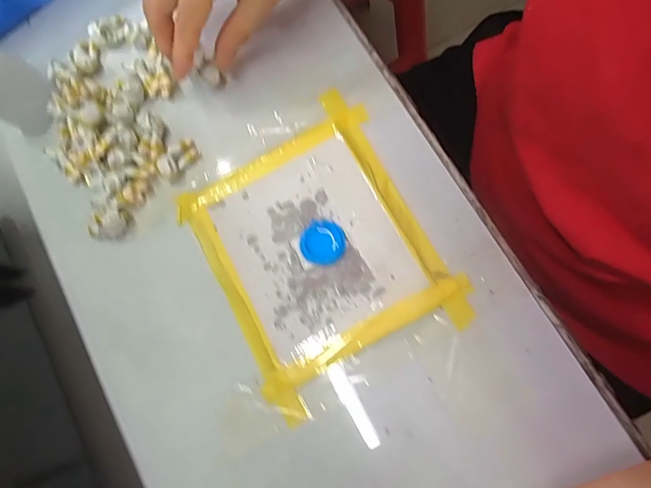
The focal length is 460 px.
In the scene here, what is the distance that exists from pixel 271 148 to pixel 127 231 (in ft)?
0.386

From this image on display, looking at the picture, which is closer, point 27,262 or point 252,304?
point 252,304

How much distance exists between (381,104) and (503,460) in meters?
0.238

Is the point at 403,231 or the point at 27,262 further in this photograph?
the point at 27,262

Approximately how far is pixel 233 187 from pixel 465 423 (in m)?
0.214

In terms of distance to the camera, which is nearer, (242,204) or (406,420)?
(406,420)

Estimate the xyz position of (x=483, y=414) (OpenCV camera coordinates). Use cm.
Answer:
(9.3, 10.1, 27.1)

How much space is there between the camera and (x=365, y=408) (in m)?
0.281

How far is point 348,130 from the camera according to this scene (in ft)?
1.047

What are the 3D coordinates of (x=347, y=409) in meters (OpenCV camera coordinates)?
(0.014, 0.102, 0.283)

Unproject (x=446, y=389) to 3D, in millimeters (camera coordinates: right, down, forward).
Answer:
(73, 88, 278)

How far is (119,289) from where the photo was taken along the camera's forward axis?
1.040ft

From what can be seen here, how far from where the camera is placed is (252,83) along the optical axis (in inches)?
13.42

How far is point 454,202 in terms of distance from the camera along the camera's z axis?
0.303 m

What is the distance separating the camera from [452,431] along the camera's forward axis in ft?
0.890

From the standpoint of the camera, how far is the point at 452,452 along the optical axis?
0.880 ft

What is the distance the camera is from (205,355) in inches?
11.91

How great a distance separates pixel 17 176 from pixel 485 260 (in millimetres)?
352

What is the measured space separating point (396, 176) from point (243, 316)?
138mm

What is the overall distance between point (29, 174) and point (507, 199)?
388 mm

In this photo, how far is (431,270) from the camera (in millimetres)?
294
